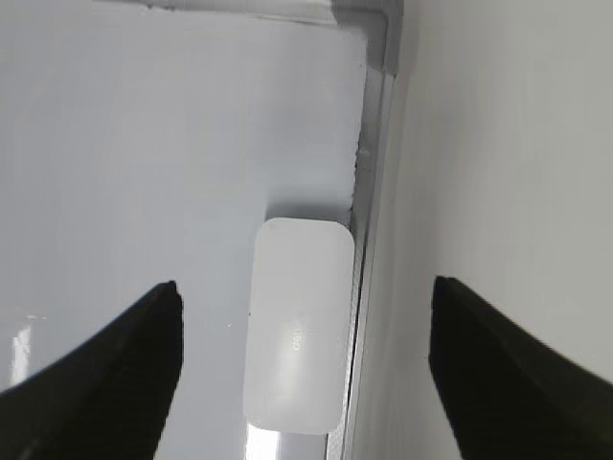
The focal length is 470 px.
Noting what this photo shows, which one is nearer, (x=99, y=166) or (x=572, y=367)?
(x=572, y=367)

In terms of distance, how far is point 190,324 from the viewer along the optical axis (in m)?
0.32

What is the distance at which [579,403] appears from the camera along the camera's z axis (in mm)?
68

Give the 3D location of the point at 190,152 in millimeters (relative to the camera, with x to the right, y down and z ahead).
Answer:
(-80, -40, 316)

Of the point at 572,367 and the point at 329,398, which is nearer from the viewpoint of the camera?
the point at 572,367

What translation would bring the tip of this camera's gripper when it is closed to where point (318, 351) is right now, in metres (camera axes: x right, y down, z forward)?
(0.007, 0.063, 0.179)

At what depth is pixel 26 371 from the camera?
0.33m

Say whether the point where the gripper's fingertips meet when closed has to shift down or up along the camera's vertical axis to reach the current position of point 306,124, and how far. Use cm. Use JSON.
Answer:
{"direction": "up", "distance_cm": 8.4}

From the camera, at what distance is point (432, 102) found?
310 mm

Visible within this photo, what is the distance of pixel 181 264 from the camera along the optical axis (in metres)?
0.32

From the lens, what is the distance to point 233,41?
12.20 inches

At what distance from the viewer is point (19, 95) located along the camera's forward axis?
12.53 inches

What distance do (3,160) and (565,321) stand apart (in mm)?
395

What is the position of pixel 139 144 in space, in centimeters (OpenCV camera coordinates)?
(-11.4, -4.6, 31.7)

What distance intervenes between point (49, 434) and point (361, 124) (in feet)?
0.89

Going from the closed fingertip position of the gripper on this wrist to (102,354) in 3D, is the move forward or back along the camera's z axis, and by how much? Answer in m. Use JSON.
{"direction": "back", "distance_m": 0.037}

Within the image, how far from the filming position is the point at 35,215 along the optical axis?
0.32 metres

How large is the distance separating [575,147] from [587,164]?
0.046 feet

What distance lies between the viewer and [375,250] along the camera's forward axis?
0.32 metres

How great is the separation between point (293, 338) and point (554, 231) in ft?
0.61

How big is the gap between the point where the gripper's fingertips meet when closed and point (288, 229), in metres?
0.18

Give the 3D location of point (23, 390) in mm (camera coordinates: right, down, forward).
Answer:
(-44, 27, 73)

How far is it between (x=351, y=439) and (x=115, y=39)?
1.027 feet

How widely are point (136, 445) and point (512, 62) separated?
30.6 centimetres

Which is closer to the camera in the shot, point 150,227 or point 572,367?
point 572,367
